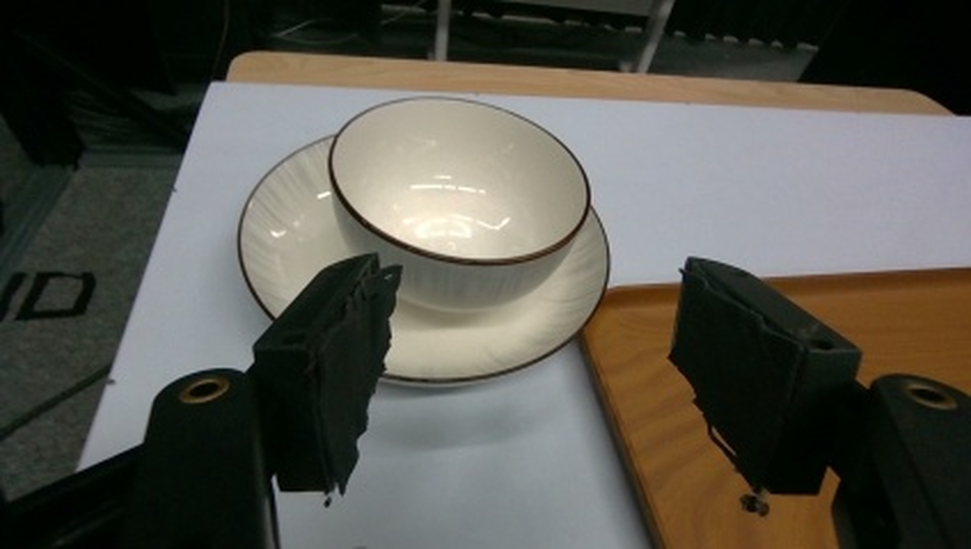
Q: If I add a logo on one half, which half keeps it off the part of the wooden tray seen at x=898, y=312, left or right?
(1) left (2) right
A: (1) left
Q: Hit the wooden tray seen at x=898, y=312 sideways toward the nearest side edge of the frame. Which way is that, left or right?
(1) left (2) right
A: (2) right
